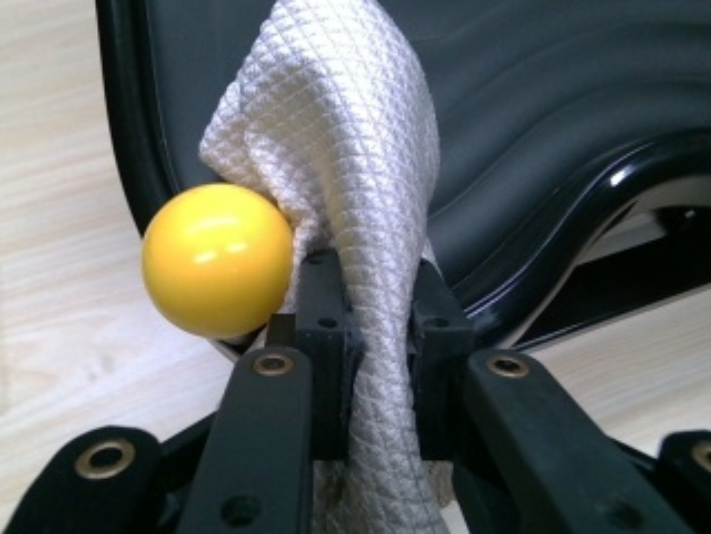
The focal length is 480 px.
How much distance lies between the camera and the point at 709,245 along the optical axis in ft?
0.80

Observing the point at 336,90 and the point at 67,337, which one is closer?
the point at 336,90

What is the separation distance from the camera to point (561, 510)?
0.05 metres

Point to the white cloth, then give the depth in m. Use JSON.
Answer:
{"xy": [341, 143], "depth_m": 0.088}

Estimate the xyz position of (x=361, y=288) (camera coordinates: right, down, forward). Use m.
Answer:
(0.001, 0.004, 0.088)

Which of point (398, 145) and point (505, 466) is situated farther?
point (398, 145)

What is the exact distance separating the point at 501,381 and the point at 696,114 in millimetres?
136

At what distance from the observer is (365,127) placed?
87mm

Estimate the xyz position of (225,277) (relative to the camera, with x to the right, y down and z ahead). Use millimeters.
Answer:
(-28, 2, 102)

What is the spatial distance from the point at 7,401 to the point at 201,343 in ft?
0.30

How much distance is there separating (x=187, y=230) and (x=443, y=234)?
0.221 feet

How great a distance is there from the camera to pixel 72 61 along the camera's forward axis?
1.055ft

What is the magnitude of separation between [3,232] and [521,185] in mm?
270

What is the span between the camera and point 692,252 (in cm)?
24.3

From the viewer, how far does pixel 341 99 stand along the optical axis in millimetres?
86

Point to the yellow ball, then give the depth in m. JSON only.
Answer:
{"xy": [218, 259], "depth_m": 0.101}

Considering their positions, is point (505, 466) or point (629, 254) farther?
point (629, 254)

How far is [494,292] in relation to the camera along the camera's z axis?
4.31 inches

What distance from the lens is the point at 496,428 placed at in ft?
0.21
